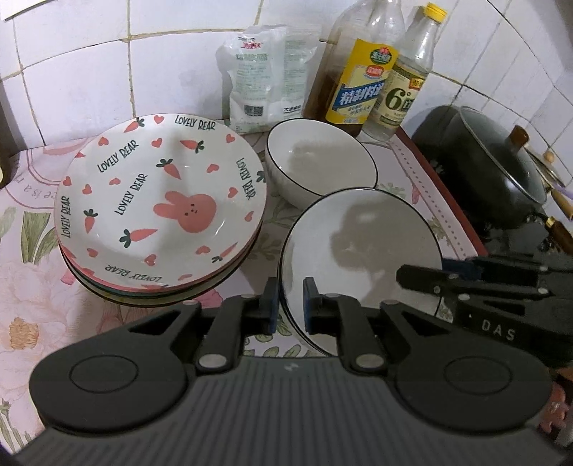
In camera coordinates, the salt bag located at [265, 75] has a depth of 0.28 meters.
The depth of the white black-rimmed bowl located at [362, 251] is 0.19 meters.
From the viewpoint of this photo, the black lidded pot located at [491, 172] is 0.33 meters away.
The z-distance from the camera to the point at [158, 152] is 0.26 meters.
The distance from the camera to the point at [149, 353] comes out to 0.06 meters.
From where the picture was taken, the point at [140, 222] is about 0.21 meters away.
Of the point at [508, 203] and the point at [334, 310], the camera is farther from the point at [508, 203].
